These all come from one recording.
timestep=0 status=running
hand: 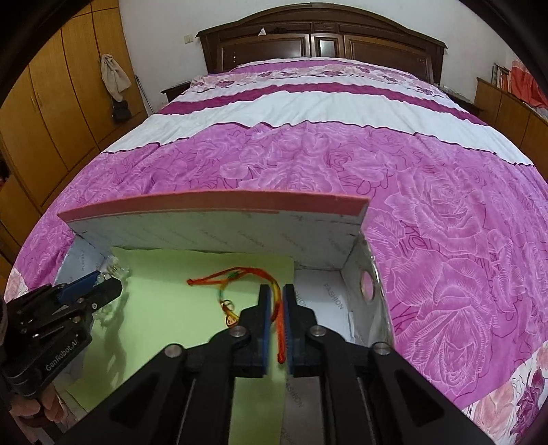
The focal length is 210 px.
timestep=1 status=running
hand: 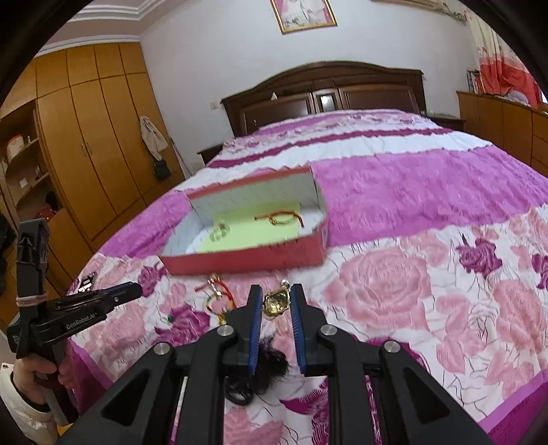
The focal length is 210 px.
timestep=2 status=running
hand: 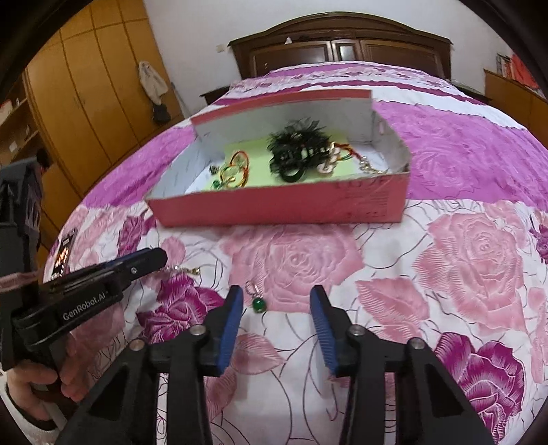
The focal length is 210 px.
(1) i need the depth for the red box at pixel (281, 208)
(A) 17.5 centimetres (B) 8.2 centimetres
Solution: A
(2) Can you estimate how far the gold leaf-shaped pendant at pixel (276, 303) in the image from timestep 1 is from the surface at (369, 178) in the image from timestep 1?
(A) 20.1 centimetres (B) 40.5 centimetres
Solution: B
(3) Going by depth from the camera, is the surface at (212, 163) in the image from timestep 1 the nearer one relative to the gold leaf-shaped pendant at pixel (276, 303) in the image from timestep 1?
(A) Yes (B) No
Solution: B
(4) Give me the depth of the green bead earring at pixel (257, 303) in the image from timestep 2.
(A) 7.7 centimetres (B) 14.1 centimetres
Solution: B
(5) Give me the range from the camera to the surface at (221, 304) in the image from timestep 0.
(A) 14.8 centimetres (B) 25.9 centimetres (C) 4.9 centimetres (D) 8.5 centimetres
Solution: A
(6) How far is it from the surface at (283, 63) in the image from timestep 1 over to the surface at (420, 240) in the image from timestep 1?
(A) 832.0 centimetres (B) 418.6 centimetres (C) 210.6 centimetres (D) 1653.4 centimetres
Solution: C
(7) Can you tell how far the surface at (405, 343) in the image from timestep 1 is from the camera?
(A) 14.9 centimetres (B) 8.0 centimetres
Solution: A
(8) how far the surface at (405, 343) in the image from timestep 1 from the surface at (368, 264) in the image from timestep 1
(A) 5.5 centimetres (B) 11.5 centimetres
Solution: B
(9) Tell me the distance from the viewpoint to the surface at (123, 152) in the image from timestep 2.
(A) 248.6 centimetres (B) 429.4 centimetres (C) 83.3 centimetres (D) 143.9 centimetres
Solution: D
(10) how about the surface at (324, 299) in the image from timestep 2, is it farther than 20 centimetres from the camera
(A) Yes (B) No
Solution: B
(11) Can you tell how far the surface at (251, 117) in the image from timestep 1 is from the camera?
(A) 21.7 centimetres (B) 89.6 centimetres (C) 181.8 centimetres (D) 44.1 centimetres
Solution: C
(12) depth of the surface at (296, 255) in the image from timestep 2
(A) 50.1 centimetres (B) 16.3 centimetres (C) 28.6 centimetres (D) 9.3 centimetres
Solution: B
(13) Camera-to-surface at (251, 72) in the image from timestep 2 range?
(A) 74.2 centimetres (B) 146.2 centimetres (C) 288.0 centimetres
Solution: B
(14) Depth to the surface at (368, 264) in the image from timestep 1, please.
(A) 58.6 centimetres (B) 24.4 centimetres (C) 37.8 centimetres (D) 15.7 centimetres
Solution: B
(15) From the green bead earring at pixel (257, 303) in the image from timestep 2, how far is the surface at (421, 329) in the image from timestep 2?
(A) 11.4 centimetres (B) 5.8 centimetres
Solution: A
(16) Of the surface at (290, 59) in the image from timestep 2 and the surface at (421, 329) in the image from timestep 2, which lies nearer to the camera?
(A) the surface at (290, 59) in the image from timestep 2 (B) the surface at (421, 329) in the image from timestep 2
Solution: B
